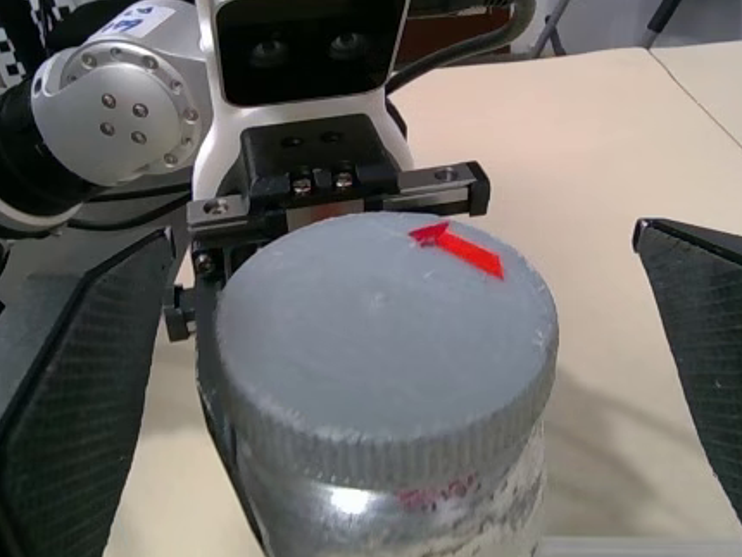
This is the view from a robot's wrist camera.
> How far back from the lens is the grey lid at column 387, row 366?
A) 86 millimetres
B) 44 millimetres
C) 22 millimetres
A) 86 millimetres
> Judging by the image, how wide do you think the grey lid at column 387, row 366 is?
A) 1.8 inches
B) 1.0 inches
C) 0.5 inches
A) 1.8 inches
